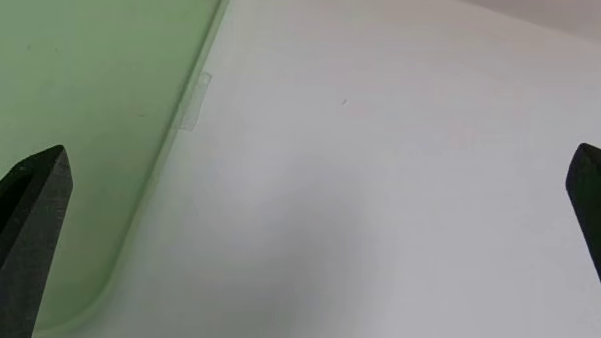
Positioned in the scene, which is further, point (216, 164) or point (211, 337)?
point (216, 164)

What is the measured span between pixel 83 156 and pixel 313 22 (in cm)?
12.8

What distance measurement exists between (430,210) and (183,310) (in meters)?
0.12

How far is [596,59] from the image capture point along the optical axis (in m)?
0.34

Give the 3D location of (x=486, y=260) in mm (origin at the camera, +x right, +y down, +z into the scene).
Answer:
(79, 39, 283)

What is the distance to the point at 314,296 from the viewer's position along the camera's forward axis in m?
0.27

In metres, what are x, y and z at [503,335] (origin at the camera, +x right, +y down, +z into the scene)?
(0.083, 0.069, 0.271)

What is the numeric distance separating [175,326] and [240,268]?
35 mm

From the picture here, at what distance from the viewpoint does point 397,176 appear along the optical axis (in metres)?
0.29

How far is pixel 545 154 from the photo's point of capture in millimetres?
309

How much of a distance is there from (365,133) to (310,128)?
2.5cm

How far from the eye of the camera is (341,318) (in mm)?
265

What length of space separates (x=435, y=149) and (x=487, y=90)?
4.3cm

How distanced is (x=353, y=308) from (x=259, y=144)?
8.3 centimetres

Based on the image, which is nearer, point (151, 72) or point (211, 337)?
point (211, 337)

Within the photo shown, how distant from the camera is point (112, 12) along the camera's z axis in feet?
1.01

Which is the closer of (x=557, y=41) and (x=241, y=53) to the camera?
(x=241, y=53)

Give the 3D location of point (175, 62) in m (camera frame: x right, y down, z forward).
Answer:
(-0.059, -0.049, 0.301)

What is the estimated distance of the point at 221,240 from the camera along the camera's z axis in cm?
27.1

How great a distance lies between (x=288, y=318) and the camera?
262 mm

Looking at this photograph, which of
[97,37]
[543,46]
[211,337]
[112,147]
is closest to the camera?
[211,337]

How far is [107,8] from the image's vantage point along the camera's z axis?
30.8 centimetres

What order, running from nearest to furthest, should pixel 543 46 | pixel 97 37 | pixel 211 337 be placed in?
pixel 211 337, pixel 97 37, pixel 543 46
